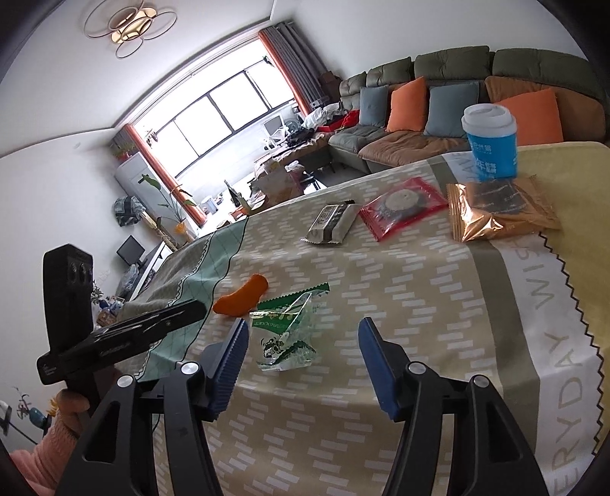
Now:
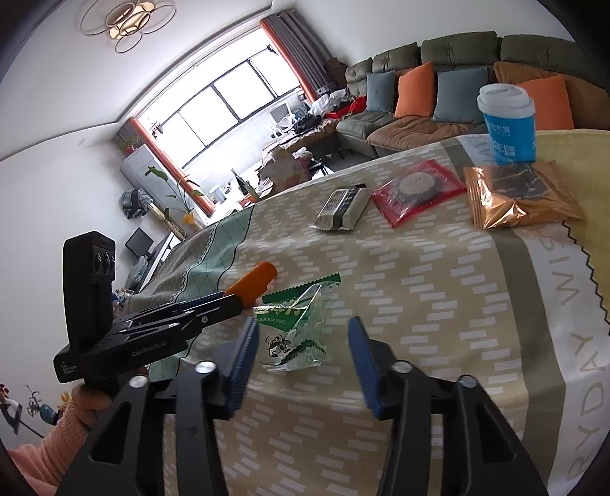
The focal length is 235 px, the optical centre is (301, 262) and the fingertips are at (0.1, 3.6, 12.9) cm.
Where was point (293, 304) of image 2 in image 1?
[286, 310]
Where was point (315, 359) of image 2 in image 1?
[306, 359]
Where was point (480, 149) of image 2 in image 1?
[464, 166]
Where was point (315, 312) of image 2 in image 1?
[306, 317]
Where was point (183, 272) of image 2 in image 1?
[178, 281]
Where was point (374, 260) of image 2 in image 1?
[361, 271]
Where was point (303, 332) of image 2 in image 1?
[296, 334]
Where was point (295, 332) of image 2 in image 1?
[288, 334]
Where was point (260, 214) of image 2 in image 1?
[254, 227]
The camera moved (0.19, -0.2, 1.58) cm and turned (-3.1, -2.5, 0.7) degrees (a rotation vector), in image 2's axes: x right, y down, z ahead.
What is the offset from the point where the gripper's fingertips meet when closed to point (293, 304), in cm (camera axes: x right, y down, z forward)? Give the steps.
Match in image 1: (286, 310)
Lens distortion: small
Corrected for the turn = (286, 310) rotated by (3.1, 2.5, -0.7) degrees = (297, 297)
Parallax in y = 297 - 304 = -7 px, too small to triangulate
Estimated depth ≈ 14.5 cm
Right of the camera = (x - centre x) × depth / focal length = (293 - 301) × 14.5 / 235 = -0.5 cm
Down from the camera = (y - centre y) × depth / focal length = (304 - 262) × 14.5 / 235 = 2.6 cm
From the fingertips = (right, down, depth) - fingertips = (-0.5, 2.6, 14.5) - (0.1, 3.6, 12.9) = (-0.6, -1.0, 1.6) cm
If I closed now, would that point be between the fingertips? no
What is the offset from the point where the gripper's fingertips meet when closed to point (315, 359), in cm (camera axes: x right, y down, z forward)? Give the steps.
Match in image 1: (306, 359)
Lens distortion: small
Corrected for the turn = (306, 359) rotated by (3.1, 2.5, -0.7) degrees = (317, 344)
Parallax in y = 344 - 359 = -15 px
Pixels from centre = 344 - 262 = 82 px
Depth = (focal length × move down - pixels from centre × move ahead) / parallax = (235 × (-0.2) - 82 × 1.58) / (-15) = (-47 - 129.56) / (-15) = -176.56 / (-15) = 11.8 cm
Right of the camera ≈ 0.8 cm
Down from the camera ≈ 5.2 cm
From the fingertips = (right, down, depth) - fingertips = (0.8, 5.2, 11.8) - (0.1, 3.6, 12.9) = (0.7, 1.6, -1.1) cm
If I closed now, would that point be between the fingertips? maybe
